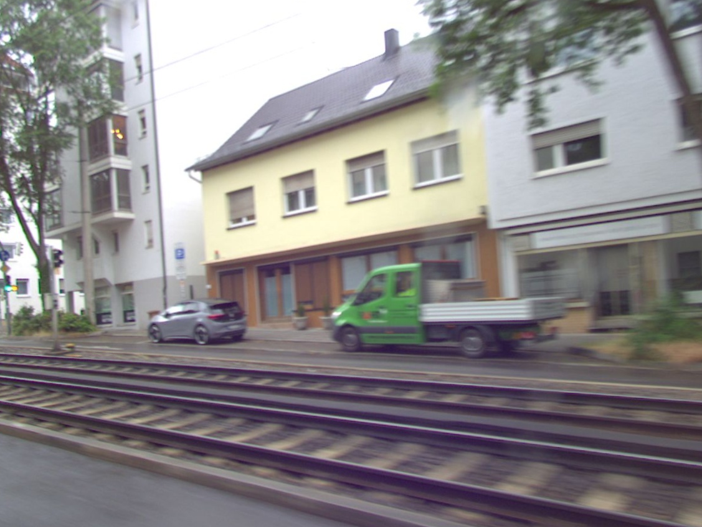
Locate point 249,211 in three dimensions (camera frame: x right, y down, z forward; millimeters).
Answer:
(-4342, -2146, 26400)

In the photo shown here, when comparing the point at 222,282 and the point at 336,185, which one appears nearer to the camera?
the point at 336,185

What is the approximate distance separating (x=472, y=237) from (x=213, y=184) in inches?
505

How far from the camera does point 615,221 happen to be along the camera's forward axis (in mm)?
17326

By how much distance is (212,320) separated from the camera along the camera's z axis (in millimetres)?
20756

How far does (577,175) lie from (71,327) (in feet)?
73.6

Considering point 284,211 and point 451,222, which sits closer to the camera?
point 451,222

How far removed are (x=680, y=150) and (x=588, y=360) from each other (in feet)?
20.1

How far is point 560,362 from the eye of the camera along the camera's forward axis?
45.0 feet

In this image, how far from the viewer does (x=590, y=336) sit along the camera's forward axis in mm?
17128

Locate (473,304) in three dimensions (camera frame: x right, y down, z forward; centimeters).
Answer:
(278, 92, 1439)

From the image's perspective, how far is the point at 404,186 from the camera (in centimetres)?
2145

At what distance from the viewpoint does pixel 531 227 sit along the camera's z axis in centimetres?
1847

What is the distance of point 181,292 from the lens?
2523 cm

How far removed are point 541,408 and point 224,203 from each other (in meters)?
21.1

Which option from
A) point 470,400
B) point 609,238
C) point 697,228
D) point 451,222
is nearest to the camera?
point 470,400

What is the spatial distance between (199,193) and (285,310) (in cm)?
1004

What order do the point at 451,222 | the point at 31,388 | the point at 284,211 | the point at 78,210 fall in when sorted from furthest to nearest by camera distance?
the point at 78,210 > the point at 284,211 > the point at 451,222 > the point at 31,388

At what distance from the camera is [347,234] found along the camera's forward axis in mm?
22892

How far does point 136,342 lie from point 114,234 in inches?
371

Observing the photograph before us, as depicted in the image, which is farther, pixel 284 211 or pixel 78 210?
pixel 78 210

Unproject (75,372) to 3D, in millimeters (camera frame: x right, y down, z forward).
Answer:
(-5988, 2297, 13046)

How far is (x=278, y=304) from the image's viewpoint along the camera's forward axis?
2528cm
